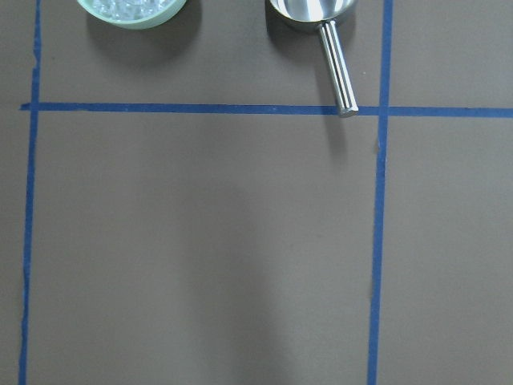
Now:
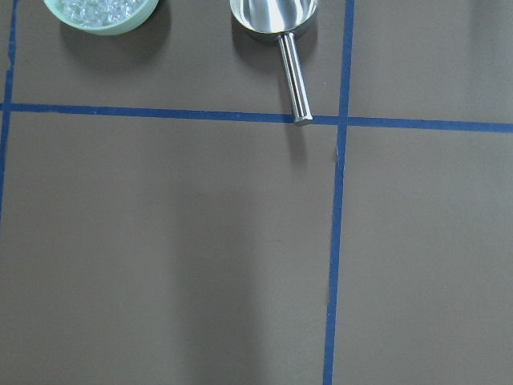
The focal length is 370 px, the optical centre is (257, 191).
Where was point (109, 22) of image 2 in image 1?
[141, 15]
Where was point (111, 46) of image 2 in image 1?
[140, 40]
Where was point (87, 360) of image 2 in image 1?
[128, 361]
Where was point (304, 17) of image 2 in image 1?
[344, 4]
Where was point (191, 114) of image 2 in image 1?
[225, 108]
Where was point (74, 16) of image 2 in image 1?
[104, 10]
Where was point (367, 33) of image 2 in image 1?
[407, 19]
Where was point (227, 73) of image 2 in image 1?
[261, 65]
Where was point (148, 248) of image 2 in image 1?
[186, 246]
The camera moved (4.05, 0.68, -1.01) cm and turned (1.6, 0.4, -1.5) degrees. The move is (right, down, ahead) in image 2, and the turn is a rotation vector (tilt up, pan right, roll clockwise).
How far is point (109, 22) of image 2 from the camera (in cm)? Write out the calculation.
Same point in image 1: (141, 15)
Lens distortion: small
With the camera's turn undone = (141, 15) rotated by (-1.6, -0.4, 1.5) degrees = (144, 24)
Shift in x = 144 - 109 = 35 px
Pixels from centre = 144 - 257 = -113 px
Depth = (focal length * move right - pixels from centre * move ahead) / shift = (370 * 4.05 - (-113) * (-1.01)) / 35 = (1498.5 - 114.13) / 35 = 1384.37 / 35 = 39.6 cm
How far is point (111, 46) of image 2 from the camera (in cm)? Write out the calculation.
Same point in image 1: (140, 40)
Lens distortion: small
With the camera's turn undone = (140, 40) rotated by (-1.6, -0.4, 1.5) degrees = (142, 49)
Shift in x = 142 - 111 = 31 px
Pixels from centre = 142 - 257 = -115 px
Depth = (focal length * move right - pixels from centre * move ahead) / shift = (370 * 4.05 - (-115) * (-1.01)) / 31 = (1498.5 - 116.15) / 31 = 1382.35 / 31 = 44.6 cm
